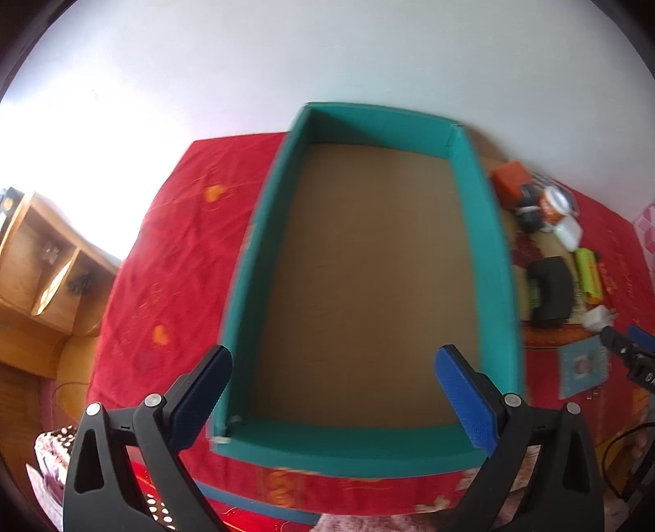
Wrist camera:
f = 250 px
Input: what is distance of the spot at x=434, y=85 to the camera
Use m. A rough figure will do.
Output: 0.23 m
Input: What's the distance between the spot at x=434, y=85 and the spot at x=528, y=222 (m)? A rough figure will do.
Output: 0.21 m
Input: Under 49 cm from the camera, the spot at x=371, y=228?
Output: yes
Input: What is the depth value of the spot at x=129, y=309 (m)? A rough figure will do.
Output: 0.21 m
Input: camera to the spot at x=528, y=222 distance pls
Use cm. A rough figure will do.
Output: 24 cm
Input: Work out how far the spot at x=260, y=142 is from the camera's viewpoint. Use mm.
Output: 308 mm
